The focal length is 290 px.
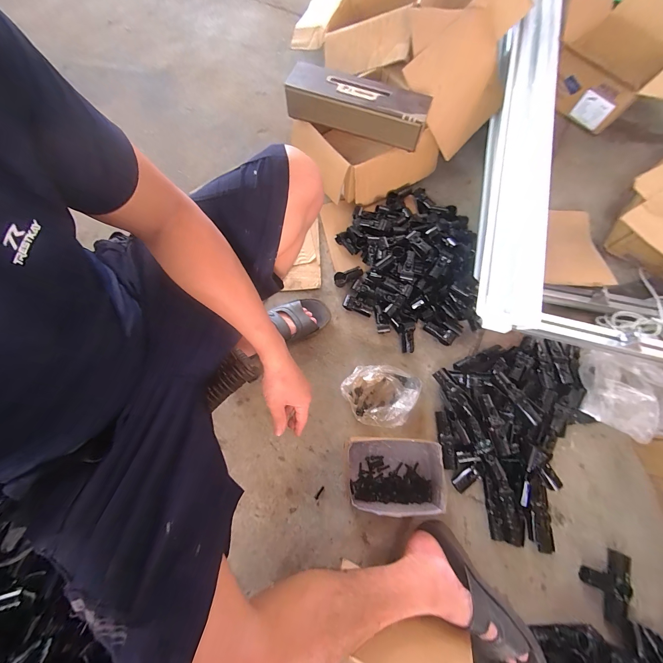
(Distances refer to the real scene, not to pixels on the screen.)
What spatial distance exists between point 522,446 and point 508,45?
1.373m

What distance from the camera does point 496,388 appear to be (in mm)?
685

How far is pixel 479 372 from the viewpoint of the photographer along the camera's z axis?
71.3 cm

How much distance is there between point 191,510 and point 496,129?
1.175 metres

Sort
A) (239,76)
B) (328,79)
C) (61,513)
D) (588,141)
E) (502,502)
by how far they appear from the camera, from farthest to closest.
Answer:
1. (239,76)
2. (588,141)
3. (328,79)
4. (502,502)
5. (61,513)

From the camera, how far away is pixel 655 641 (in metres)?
0.599

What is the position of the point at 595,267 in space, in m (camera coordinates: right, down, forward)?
(0.720, -0.175, 0.800)

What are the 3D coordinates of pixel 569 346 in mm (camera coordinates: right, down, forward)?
(625, 41, 770)

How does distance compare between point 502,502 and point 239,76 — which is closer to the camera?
point 502,502

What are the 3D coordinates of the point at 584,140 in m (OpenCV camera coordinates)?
(0.917, -0.691, 1.061)

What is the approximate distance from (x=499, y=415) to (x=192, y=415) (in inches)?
25.00

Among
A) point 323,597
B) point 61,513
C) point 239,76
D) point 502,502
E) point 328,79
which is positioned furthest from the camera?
point 239,76

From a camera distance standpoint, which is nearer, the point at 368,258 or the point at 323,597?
the point at 323,597

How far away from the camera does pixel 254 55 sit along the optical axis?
1.207 meters

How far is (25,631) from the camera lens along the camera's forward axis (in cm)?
57.1

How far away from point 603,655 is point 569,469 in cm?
32.1

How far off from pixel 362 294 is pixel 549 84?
1085 millimetres

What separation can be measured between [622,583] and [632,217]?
2.862 ft

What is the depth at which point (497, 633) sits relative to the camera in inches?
20.63

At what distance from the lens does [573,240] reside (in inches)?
34.20

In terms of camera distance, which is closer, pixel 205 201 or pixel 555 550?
pixel 205 201

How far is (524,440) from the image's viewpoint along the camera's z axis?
25.96 inches

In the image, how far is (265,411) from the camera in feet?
2.396
